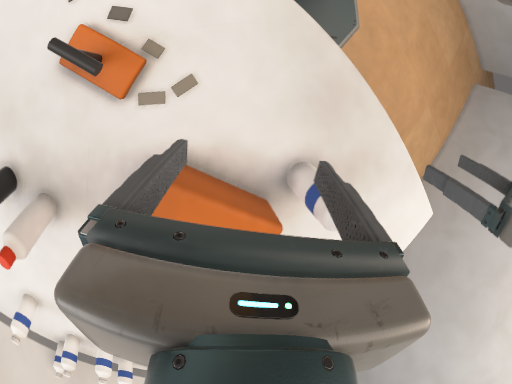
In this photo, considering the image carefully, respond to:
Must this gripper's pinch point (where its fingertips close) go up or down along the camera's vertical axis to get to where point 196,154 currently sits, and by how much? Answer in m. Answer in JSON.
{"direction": "up", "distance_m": 0.027}

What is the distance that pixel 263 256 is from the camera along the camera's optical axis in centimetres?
7.0

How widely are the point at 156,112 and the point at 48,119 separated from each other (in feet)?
0.636

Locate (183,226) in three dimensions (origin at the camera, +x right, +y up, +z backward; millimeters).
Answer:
(-27, -13, -76)

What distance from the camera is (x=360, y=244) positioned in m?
0.083

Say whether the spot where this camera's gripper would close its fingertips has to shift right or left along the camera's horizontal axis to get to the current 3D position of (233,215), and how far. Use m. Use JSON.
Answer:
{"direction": "left", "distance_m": 0.027}

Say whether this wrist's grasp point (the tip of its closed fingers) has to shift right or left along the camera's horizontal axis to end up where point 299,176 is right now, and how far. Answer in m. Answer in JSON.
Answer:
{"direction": "right", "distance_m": 0.072}

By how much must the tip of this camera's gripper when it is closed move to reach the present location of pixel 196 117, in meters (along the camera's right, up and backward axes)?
(-0.083, 0.077, -0.085)

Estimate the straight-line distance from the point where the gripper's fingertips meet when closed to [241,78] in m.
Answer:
0.153

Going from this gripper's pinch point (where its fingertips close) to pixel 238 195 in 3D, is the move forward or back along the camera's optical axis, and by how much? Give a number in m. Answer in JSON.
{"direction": "forward", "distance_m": 0.118}

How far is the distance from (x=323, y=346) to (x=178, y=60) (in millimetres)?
322

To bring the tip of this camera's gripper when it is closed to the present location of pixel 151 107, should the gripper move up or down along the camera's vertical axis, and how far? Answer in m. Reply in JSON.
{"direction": "up", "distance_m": 0.089}

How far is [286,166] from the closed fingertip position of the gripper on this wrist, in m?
0.172

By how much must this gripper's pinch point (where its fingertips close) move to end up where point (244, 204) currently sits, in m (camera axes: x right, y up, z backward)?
(-0.014, -0.048, -0.101)

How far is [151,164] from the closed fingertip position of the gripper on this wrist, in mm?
99

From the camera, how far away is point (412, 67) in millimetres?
1117

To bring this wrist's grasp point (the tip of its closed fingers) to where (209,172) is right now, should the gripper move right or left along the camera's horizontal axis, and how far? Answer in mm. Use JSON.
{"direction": "left", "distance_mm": 71}

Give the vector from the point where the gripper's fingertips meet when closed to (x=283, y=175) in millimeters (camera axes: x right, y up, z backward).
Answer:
(51, -2, -170)

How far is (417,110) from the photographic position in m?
1.308

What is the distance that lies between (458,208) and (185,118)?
82.87 inches
